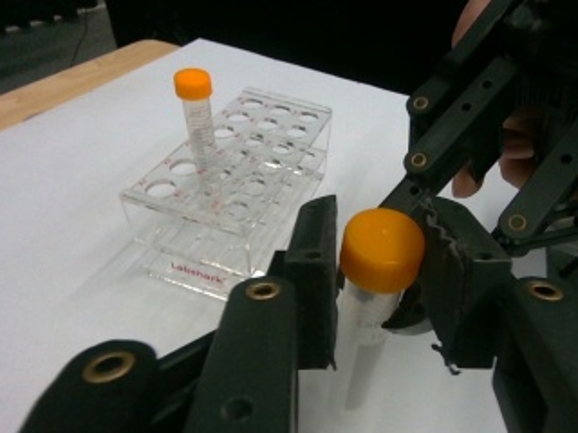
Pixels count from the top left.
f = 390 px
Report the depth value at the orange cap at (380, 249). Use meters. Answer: I'd estimate 0.089 meters.
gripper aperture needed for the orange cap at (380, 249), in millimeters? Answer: Around 18 millimeters across.
